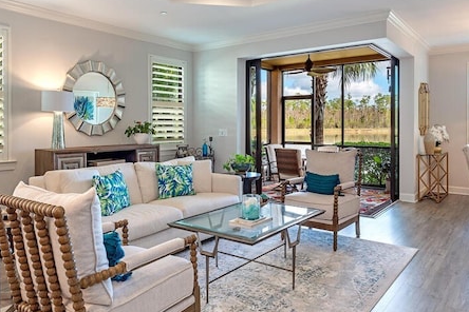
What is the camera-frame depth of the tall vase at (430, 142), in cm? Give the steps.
Edges: (429, 131), (429, 154)
Real span across the view ≈ 42.7 cm
Apparent span = 154 - 131 = 23 px
Focal length ≈ 370 px
Depth = focal length × real span / apparent span = 370 × 42.7 / 23 = 686.9 cm
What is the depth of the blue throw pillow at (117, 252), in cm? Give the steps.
Edges: (111, 230), (123, 281)
Real span across the view ≈ 27.4 cm
Apparent span = √((123 - 111)² + (281 - 230)²) = 52 px
Depth = focal length × real span / apparent span = 370 × 27.4 / 52 = 195.0 cm
